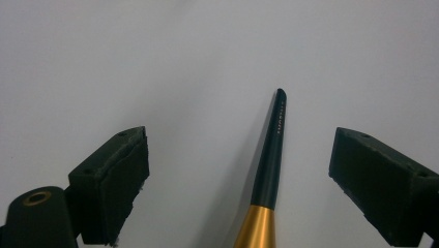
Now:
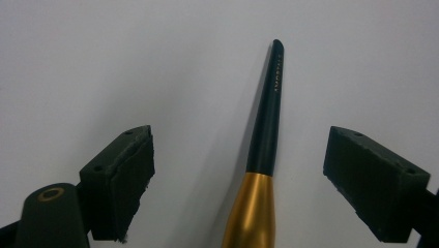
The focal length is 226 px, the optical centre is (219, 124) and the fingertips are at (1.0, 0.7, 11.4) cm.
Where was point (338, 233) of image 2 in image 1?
out of view
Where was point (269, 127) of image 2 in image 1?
[272, 165]
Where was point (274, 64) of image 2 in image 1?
[277, 110]
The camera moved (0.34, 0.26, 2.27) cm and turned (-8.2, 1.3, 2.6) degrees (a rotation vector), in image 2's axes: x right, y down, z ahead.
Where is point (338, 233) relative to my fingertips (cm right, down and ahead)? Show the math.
Match in image 1: out of view, so can't triangulate
Estimated depth ≈ 14.1 cm
Right of the camera = (x - centre x) * depth / focal length = (338 - 219) * 14.1 / 226 = 7.4 cm
Down from the camera = (y - centre y) * depth / focal length = (233 - 124) * 14.1 / 226 = 6.8 cm
From the fingertips = (right, down, depth) - fingertips = (7.4, 6.8, 14.1) - (1.0, 0.7, 11.4) = (6.4, 6.1, 2.7) cm
Between the fingers? no
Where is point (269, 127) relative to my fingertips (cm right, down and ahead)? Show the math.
Match in image 1: (272, 165)
Lens distortion: small
With the camera's turn undone = (272, 165) rotated by (8.2, -1.3, -2.6) degrees = (267, 130)
Disparity in y = 130 - 127 = 3 px, too small to triangulate
Estimated depth ≈ 14.3 cm
Right of the camera = (x - centre x) * depth / focal length = (269 - 219) * 14.3 / 226 = 3.2 cm
Down from the camera = (y - centre y) * depth / focal length = (127 - 124) * 14.3 / 226 = 0.2 cm
From the fingertips = (right, down, depth) - fingertips = (3.2, 0.2, 14.3) - (1.0, 0.7, 11.4) = (2.2, -0.5, 2.9) cm
Between the fingers? no
